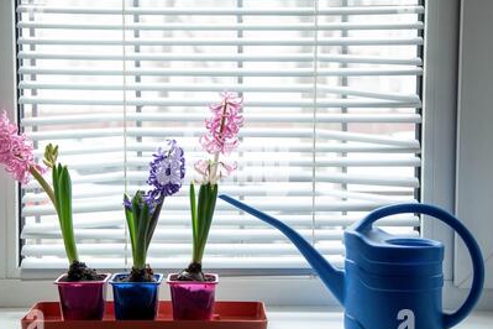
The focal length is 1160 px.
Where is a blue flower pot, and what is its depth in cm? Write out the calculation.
Pixel: (135, 297)
Endpoints: (114, 294), (157, 301)
Size in pixels = sqrt((157 - 114)**2 + (301 - 294)**2) = 44 px
Actual size ~ 6.5 cm
Depth = focal length * actual size / size in pixels = 1160 * 6.5 / 44 = 171.4 cm
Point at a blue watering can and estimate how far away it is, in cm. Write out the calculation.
Pixel: (388, 276)
Endpoints: (220, 197), (472, 306)
Size in pixels = sqrt((472 - 220)**2 + (306 - 197)**2) = 275 px
Actual size ~ 39.8 cm
Depth = focal length * actual size / size in pixels = 1160 * 39.8 / 275 = 167.9 cm
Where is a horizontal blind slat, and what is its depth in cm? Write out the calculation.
Pixel: (229, 26)
Endpoints: (17, 26), (421, 26)
Size in pixels = 421 - 17 = 404 px
Actual size ~ 64.9 cm
Depth = focal length * actual size / size in pixels = 1160 * 64.9 / 404 = 186.3 cm
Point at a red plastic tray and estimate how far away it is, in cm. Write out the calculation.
Pixel: (157, 328)
Endpoints: (21, 325), (266, 323)
Size in pixels = sqrt((266 - 21)**2 + (325 - 323)**2) = 245 px
Actual size ~ 36.3 cm
Depth = focal length * actual size / size in pixels = 1160 * 36.3 / 245 = 171.9 cm
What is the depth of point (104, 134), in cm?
187.9
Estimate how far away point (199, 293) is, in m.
1.742
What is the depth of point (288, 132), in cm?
187.9
